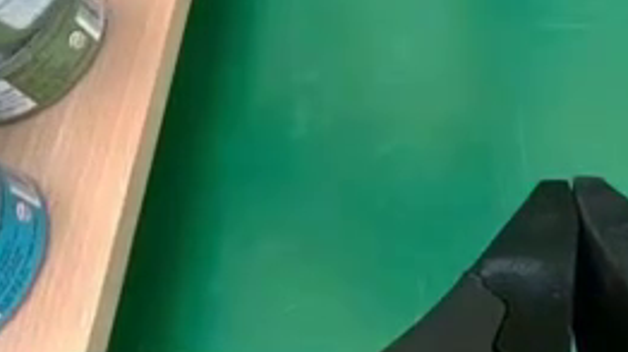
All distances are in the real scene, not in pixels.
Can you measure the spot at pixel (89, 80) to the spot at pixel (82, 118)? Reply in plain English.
Straight-line distance, the spot at pixel (89, 80) to the spot at pixel (82, 118): 1.9 cm.
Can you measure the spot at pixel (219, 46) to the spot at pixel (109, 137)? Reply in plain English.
Straight-line distance, the spot at pixel (219, 46) to the spot at pixel (109, 137): 8.5 cm.
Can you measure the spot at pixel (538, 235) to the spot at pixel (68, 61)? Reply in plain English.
Straight-line distance, the spot at pixel (538, 235) to the spot at pixel (68, 61): 30.2 cm.
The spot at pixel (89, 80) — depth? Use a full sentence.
The image puts the spot at pixel (89, 80) at a depth of 36.2 cm.
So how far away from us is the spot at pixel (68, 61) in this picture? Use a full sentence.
The distance between the lens and the spot at pixel (68, 61) is 35.4 cm.
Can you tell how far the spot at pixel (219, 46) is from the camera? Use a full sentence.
The spot at pixel (219, 46) appears at a camera distance of 40.5 cm.
